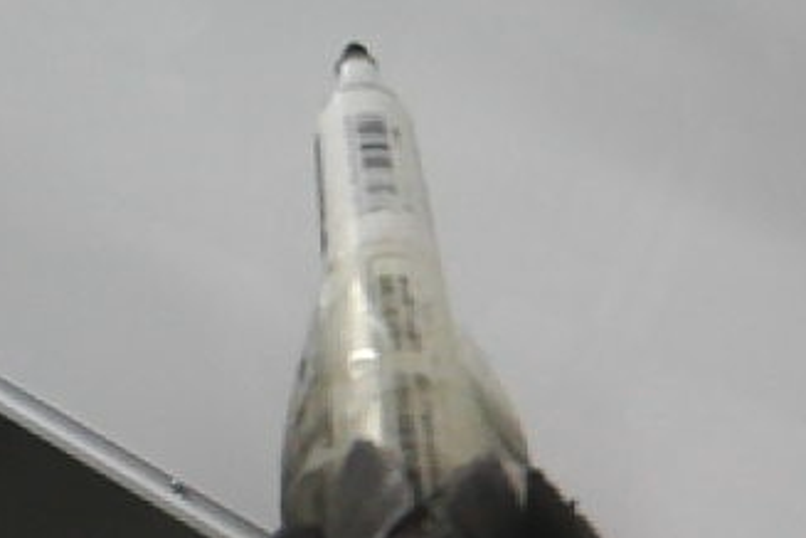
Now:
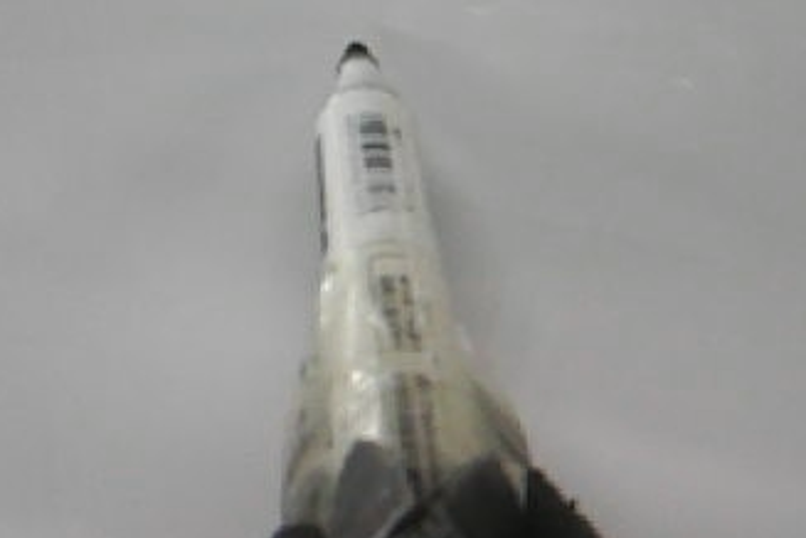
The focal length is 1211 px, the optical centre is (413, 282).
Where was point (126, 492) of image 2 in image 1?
[445, 46]
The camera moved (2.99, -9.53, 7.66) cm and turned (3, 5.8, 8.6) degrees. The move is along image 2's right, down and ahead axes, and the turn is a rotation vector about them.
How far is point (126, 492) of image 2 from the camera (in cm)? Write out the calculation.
Match in image 1: (445, 46)
Lens distortion: small
Without the rotation = (445, 46) rotated by (-3, -5.8, -8.6) degrees = (292, 117)
Parallax in y = 117 − 492 = -375 px
Pixels from centre = 117 − 282 = -165 px
Depth = (focal length × move down − pixels from centre × move ahead) ÷ parallax = (1211 × (-9.53) − (-165) × 7.66) ÷ (-375) = (-11540.83 − (-1263.9)) ÷ (-375) = -10276.93 ÷ (-375) = 27.4 cm
